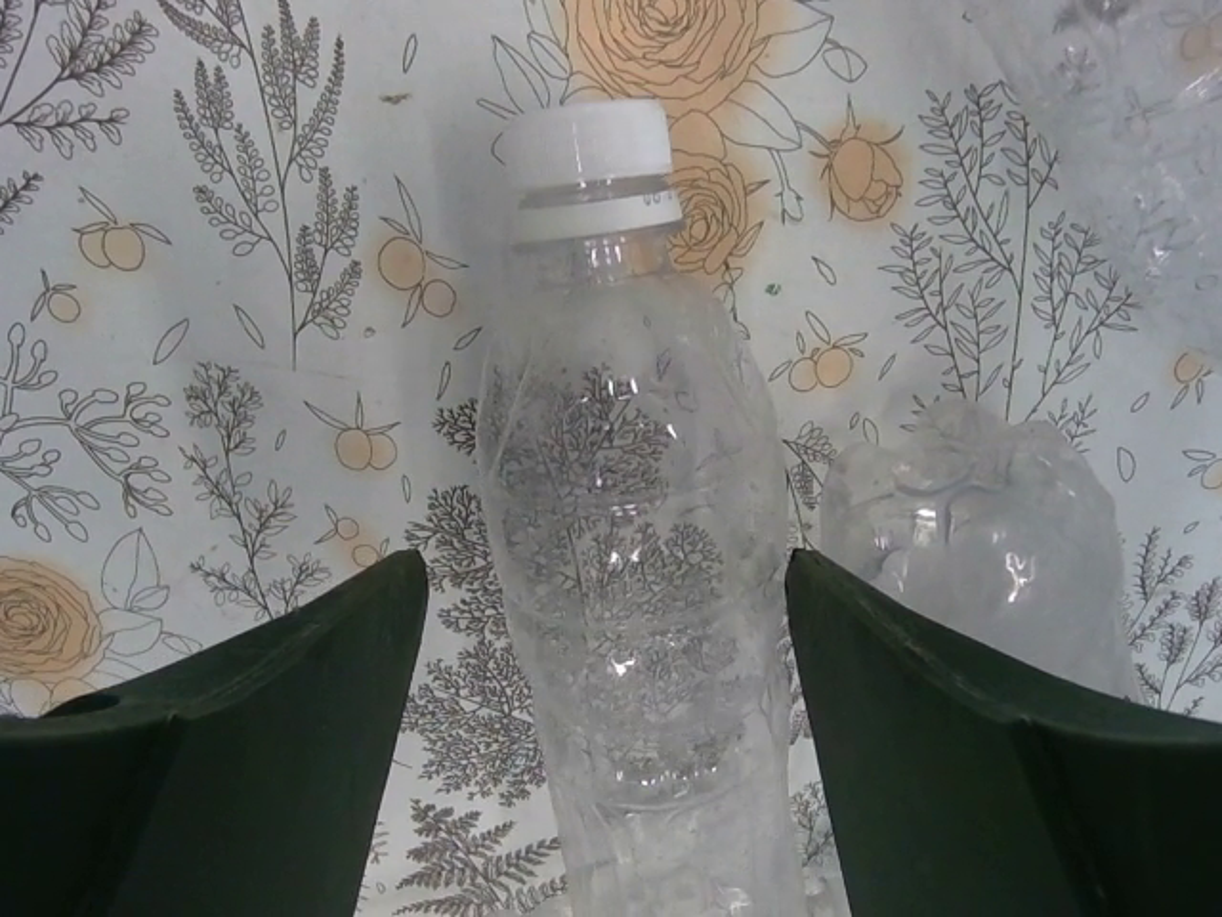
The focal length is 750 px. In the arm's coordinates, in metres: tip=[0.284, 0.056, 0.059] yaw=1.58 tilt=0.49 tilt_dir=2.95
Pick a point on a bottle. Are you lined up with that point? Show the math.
Bottle: at (631, 457)
Spot straight below the gripper: (595, 515)
Gap right in the image ≈ 0.008 m
Gap up in the image ≈ 0.013 m
Image right, in the arm's axes = (cos(yaw), sin(yaw)) = (cos(1.58), sin(1.58)) = (-0.009, 1.000)
Image up, in the arm's axes = (-sin(yaw), cos(yaw)) = (-1.000, -0.009)
Move = gap right · image right + gap up · image up = 0.008 · (-0.009, 1.000) + 0.013 · (-1.000, -0.009) = (-0.013, 0.008) m
Target = tip + move = (0.284, 0.056) + (-0.013, 0.008) = (0.271, 0.064) m
Distance to move = √((-0.013)² + 0.008²) = 0.015 m
Lined up (within 0.02 m)? 0.015 < 0.02, so yes
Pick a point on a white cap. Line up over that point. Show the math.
White cap: at (587, 142)
Spot straight below the gripper: (595, 515)
Gap right in the image ≈ 0.000 m
Gap up in the image ≈ 0.077 m
Image right, in the arm's axes = (cos(yaw), sin(yaw)) = (cos(1.58), sin(1.58)) = (-0.009, 1.000)
Image up, in the arm's axes = (-sin(yaw), cos(yaw)) = (-1.000, -0.009)
Move = gap right · image right + gap up · image up = 0.000 · (-0.009, 1.000) + 0.077 · (-1.000, -0.009) = (-0.077, -0.001) m
Target = tip + move = (0.284, 0.056) + (-0.077, -0.001) = (0.207, 0.055) m
Distance to move = √((-0.077)² + (-0.001)²) = 0.077 m
Lined up before moving (within 0.02 m)? 0.077 ≥ 0.02, so no
